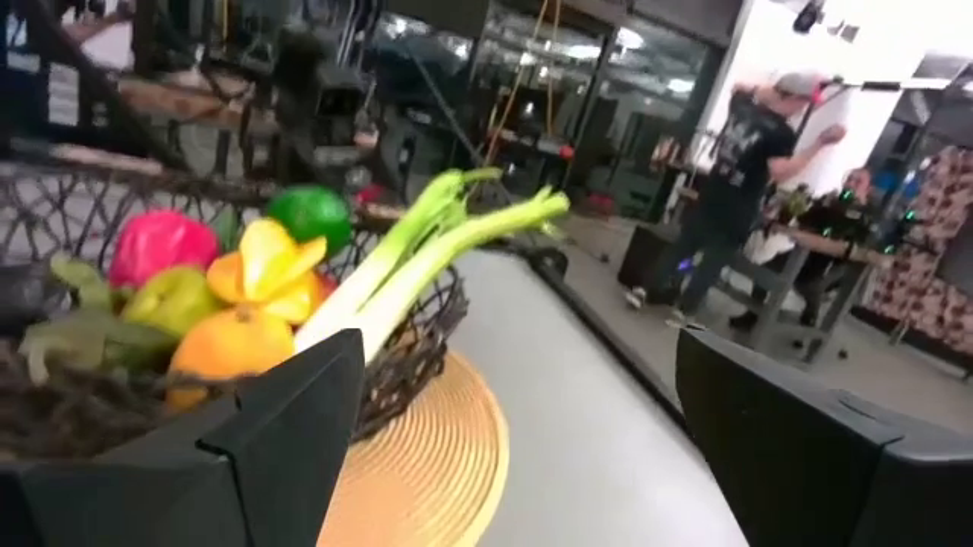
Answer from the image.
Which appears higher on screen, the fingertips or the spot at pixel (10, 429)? the fingertips
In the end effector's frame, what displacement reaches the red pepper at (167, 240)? left: 236 mm, then down: 49 mm, then forward: 237 mm
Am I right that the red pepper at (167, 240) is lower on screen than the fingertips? no
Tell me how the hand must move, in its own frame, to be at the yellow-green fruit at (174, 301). left: 192 mm, then down: 63 mm, then forward: 165 mm
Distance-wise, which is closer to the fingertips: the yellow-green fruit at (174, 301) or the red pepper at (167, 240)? the yellow-green fruit
